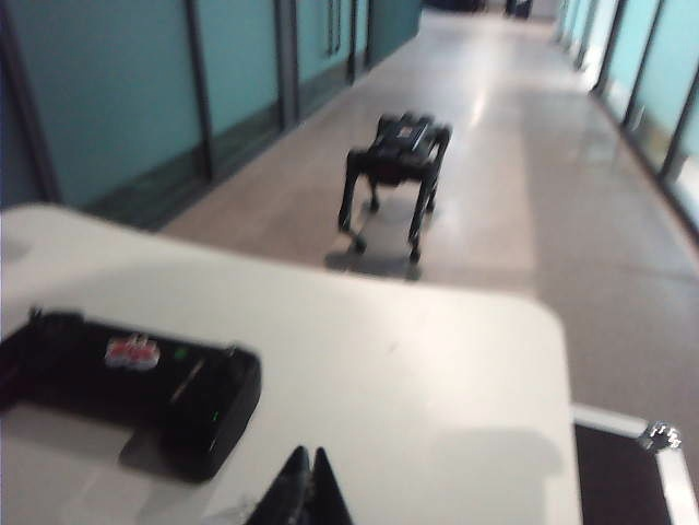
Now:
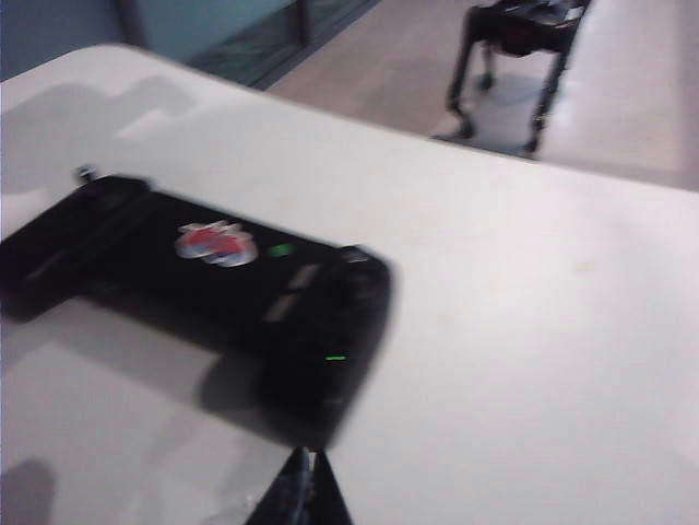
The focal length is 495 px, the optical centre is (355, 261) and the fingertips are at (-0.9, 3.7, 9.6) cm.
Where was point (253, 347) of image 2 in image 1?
[159, 420]
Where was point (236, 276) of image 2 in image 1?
[148, 375]
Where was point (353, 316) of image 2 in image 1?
[229, 390]
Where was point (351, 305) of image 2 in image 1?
[228, 384]
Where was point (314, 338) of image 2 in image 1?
[199, 407]
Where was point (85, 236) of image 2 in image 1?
[34, 358]
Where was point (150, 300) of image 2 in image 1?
[85, 397]
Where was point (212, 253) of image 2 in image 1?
[131, 362]
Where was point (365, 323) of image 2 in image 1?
[238, 394]
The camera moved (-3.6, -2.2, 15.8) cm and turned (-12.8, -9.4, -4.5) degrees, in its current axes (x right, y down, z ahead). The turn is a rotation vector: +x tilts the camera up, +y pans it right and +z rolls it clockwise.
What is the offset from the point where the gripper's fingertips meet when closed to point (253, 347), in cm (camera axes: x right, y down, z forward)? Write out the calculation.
In image 1: (159, 420)
Lens distortion: small
Without the rotation = (159, 420) rotated by (12.8, 9.4, 4.5) degrees = (247, 288)
Shift in y = 288 - 347 = -59 px
Pixels from centre = 288 - 261 = 27 px
Depth = (focal length * move down - pixels from centre * move ahead) / shift = (495 * (-2.2) - 27 * 15.8) / (-59) = (-1089 - 426.6) / (-59) = -1515.6 / (-59) = 25.7 cm
Right of the camera = (x - centre x) * depth / focal length = (253 - 355) * 25.7 / 495 = -5.3 cm
Down from the camera = (y - centre y) * depth / focal length = (347 - 261) * 25.7 / 495 = 4.5 cm
Offset = (right, down, depth) - fingertips = (-5.3, 4.5, 25.7) - (-0.9, 3.7, 9.6) = (-4.4, 0.8, 16.1) cm
Between the fingers? no
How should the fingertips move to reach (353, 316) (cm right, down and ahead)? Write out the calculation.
In image 1: (229, 390)
Lens distortion: small
Without the rotation = (229, 390) rotated by (12.8, 9.4, 4.5) degrees = (310, 268)
Shift in y = 268 - 316 = -48 px
Pixels from centre = 268 - 261 = 7 px
Depth = (focal length * move down - pixels from centre * move ahead) / shift = (495 * (-2.2) - 7 * 15.8) / (-48) = (-1089 - 110.6) / (-48) = -1199.6 / (-48) = 25.0 cm
Right of the camera = (x - centre x) * depth / focal length = (353 - 355) * 25.0 / 495 = -0.1 cm
Down from the camera = (y - centre y) * depth / focal length = (316 - 261) * 25.0 / 495 = 2.8 cm
Offset = (right, down, depth) - fingertips = (-0.1, 2.8, 25.0) - (-0.9, 3.7, 9.6) = (0.8, -0.9, 15.4) cm
Between the fingers? no
